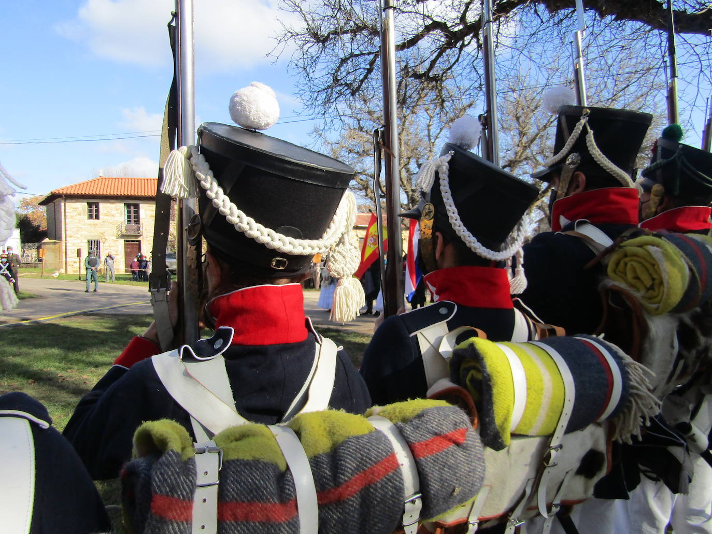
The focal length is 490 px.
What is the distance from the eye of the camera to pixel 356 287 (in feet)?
6.26

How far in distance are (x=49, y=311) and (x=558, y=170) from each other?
40.2 ft

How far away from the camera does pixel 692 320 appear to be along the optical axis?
1.52 meters

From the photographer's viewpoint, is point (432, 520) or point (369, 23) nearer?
point (432, 520)

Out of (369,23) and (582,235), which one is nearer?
(582,235)

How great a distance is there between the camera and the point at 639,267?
150cm

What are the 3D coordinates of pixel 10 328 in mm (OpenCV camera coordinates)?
(-6006, 1071, 8539)

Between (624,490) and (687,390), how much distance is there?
814 mm

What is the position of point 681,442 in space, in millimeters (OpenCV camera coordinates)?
(926, 500, 1400)

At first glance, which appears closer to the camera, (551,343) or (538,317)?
(551,343)

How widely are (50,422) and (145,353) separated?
839 millimetres

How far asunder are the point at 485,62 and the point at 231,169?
2.65 metres

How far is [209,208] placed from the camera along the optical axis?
4.71 feet

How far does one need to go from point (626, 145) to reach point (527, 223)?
100 cm

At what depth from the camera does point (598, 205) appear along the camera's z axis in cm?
251

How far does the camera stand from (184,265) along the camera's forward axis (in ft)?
5.99

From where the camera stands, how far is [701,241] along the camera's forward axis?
1573 millimetres

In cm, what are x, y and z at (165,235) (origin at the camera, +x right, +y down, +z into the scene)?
(-75, -12, 193)

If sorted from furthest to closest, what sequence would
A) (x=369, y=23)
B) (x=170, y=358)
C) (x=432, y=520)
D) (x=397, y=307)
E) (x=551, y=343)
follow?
(x=369, y=23), (x=397, y=307), (x=170, y=358), (x=551, y=343), (x=432, y=520)

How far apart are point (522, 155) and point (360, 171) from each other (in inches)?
246

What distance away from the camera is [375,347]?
187cm

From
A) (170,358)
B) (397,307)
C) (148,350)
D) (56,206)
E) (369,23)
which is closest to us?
(170,358)

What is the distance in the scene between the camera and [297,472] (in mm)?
702
